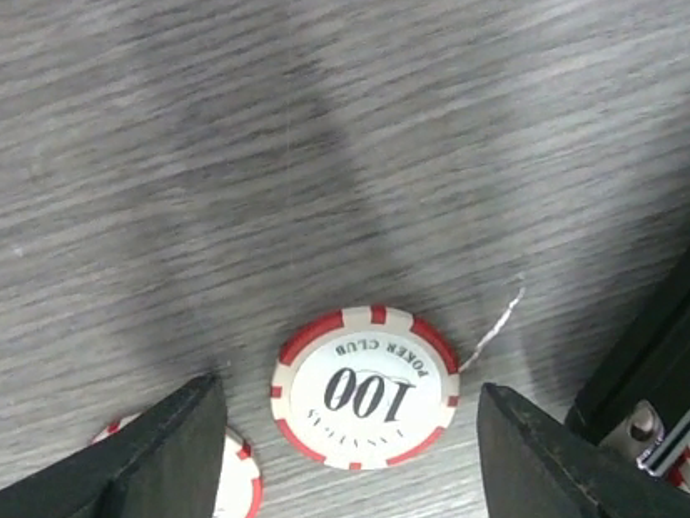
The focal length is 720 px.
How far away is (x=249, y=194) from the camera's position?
0.13 metres

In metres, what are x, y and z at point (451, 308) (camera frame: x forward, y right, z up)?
(0.146, 0.022, -0.010)

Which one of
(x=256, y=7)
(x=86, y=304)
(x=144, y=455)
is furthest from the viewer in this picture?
(x=86, y=304)

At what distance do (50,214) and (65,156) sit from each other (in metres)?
0.01

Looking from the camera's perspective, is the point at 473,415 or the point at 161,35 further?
the point at 473,415

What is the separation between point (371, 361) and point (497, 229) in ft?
0.12

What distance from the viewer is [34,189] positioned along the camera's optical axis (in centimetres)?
13.0

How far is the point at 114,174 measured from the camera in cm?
12.9

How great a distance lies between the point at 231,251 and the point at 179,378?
3.1 centimetres

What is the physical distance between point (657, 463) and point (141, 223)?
10.1cm

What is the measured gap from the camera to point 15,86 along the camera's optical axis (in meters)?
0.12

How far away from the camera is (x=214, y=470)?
0.424ft

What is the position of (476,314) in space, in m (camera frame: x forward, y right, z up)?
(0.147, 0.027, -0.012)

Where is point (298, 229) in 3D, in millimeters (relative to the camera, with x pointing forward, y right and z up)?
(136, -9, 5)

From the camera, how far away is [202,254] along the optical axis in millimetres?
137

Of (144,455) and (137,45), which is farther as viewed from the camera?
(137,45)

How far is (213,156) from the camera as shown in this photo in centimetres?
12.9

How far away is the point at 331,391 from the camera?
14.9 centimetres

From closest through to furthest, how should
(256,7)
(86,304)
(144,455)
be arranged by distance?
(144,455)
(256,7)
(86,304)

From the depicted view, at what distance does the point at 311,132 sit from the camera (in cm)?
12.9

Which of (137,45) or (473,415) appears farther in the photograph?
(473,415)

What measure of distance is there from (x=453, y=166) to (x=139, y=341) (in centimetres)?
7.0
